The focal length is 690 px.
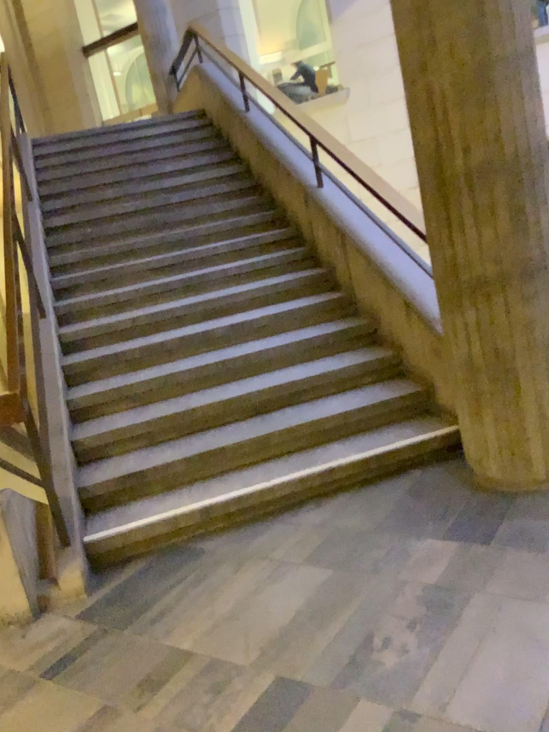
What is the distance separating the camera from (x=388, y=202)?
156 inches

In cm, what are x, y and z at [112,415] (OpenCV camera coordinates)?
(-91, 28, 392)

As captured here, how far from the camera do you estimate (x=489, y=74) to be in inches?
106

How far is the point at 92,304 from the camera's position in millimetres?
4792

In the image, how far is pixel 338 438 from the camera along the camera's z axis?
12.3 ft

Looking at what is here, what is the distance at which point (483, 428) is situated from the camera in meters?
3.12

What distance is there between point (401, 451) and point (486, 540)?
87cm

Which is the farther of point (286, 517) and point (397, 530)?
point (286, 517)

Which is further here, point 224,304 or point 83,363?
point 224,304

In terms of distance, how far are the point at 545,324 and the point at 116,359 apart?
2571 mm

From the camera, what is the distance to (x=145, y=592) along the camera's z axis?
9.54ft

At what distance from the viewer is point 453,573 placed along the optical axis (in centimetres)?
257

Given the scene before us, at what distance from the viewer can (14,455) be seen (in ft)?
10.6

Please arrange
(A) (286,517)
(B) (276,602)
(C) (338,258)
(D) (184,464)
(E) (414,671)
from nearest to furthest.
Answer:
1. (E) (414,671)
2. (B) (276,602)
3. (A) (286,517)
4. (D) (184,464)
5. (C) (338,258)

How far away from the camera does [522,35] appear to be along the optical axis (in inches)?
106

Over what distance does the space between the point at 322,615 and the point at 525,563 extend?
29.9 inches

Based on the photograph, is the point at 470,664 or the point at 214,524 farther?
the point at 214,524

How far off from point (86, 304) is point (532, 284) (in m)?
3.03

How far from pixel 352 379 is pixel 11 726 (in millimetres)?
2502

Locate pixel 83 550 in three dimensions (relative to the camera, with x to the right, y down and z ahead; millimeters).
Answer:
(-872, 839, 3191)

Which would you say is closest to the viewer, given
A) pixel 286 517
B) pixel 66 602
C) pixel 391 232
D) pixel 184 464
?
pixel 66 602

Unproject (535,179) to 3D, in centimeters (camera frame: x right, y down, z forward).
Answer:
(108, -77, 282)

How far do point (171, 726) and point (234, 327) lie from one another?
2.79 metres
